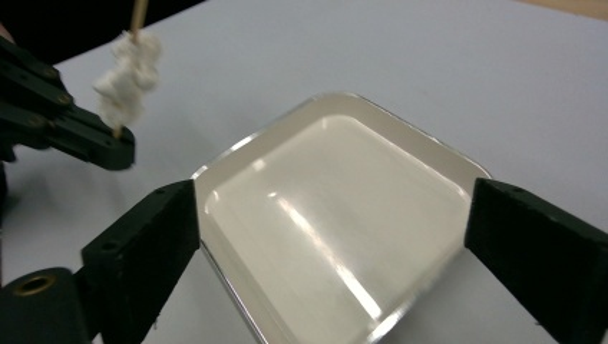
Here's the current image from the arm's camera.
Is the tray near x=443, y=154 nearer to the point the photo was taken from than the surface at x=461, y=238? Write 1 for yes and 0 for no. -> 0
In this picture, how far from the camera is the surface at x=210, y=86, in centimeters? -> 31.7 cm
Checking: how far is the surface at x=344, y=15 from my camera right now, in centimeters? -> 36.7 cm
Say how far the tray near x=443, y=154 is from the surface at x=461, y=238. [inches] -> 2.1 in
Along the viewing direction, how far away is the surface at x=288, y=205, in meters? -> 0.203 m
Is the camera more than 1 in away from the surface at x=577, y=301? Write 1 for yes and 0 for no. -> 1
